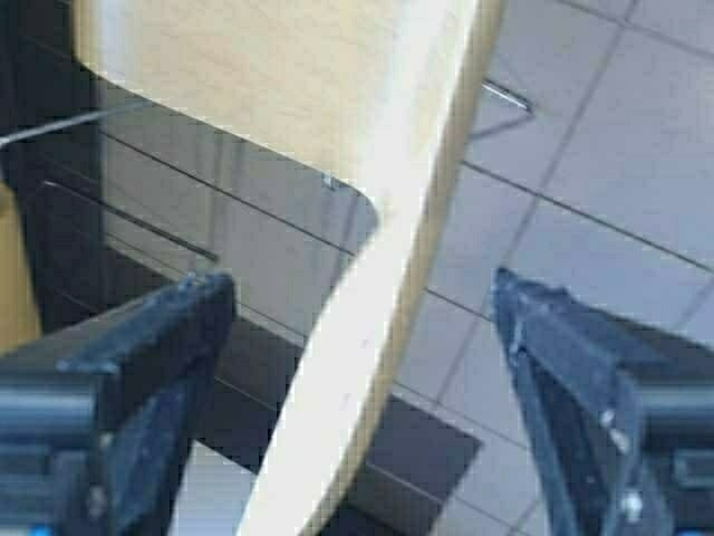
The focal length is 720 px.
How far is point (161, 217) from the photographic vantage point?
4.634ft

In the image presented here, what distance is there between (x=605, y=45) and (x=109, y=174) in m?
0.944

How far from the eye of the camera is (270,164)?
4.099ft

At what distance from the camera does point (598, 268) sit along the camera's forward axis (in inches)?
45.27

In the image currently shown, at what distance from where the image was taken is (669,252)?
109.0cm

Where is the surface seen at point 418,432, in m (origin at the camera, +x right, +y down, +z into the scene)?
(0.064, 0.384, 1.533)

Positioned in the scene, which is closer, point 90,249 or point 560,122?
point 560,122

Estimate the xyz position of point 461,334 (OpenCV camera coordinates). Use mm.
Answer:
(133, 152, 1326)

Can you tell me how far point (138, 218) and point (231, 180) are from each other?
0.859ft

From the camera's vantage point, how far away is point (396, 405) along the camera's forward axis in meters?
1.501

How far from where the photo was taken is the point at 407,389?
57.63 inches

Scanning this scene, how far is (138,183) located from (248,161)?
0.264 meters

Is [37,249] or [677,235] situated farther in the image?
[37,249]

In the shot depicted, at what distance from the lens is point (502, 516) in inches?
63.94

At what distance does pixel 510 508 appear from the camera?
1.596m

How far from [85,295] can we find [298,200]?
68.2 centimetres

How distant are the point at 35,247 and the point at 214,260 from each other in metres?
0.489

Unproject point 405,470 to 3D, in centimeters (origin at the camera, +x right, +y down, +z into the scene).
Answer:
(3.8, 49.3, 162.7)

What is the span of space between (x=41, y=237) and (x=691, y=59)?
4.395 ft

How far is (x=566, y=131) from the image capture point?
3.391ft
